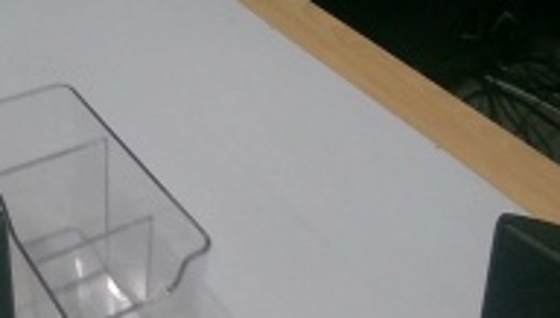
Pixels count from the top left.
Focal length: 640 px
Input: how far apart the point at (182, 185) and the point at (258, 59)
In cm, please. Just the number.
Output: 18.4
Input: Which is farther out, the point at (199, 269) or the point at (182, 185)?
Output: point at (182, 185)
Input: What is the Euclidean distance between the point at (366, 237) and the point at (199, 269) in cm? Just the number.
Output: 19.0
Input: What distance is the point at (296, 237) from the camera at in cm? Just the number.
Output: 40.1
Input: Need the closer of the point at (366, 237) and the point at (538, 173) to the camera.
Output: point at (366, 237)
